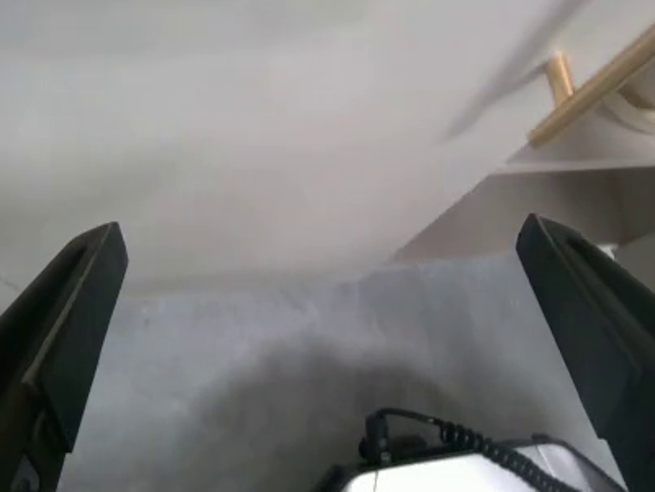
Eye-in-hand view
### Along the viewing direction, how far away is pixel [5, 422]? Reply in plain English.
Its depth is about 7.4 centimetres.

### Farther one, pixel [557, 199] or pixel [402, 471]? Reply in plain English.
Pixel [557, 199] is more distant.

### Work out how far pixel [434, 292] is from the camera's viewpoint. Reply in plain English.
Estimated at 82.2 centimetres.

